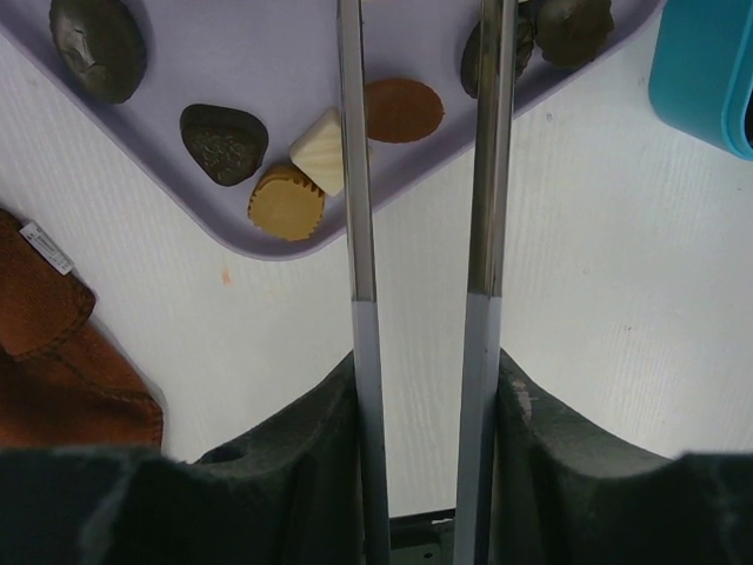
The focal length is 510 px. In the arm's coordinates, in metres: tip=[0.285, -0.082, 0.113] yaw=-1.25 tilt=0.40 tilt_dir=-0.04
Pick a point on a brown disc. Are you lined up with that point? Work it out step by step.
Brown disc: at (404, 110)
Spot straight below the gripper: (397, 217)
Error right in the picture: about 0.003 m
Error up in the picture: about 0.053 m
Picture right, in the arm's axes = (cos(yaw), sin(yaw)) = (cos(-1.25), sin(-1.25)) = (0.315, -0.949)
Picture up, in the arm's axes = (-sin(yaw), cos(yaw)) = (0.949, 0.315)
Move = error right * picture right + error up * picture up = 0.003 * (0.315, -0.949) + 0.053 * (0.949, 0.315) = (0.051, 0.014) m
New position = tip + move = (0.285, -0.082) + (0.051, 0.014) = (0.336, -0.068) m
Distance to move = sqrt(0.051^2 + 0.014^2) = 0.053 m
Lined up (within 0.02 m)? 0.053 >= 0.02, so no
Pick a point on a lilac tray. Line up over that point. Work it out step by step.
Lilac tray: at (281, 71)
Spot straight below the gripper: (397, 217)
Error right in the picture: about -0.043 m
Error up in the picture: about 0.066 m
Picture right, in the arm's axes = (cos(yaw), sin(yaw)) = (cos(-1.25), sin(-1.25)) = (0.315, -0.949)
Picture up, in the arm's axes = (-sin(yaw), cos(yaw)) = (0.949, 0.315)
Move = error right * picture right + error up * picture up = -0.043 * (0.315, -0.949) + 0.066 * (0.949, 0.315) = (0.049, 0.062) m
New position = tip + move = (0.285, -0.082) + (0.049, 0.062) = (0.334, -0.020) m
Distance to move = sqrt(0.049^2 + 0.062^2) = 0.079 m
Lined up already (within 0.02 m)? 0.079 >= 0.02, so no
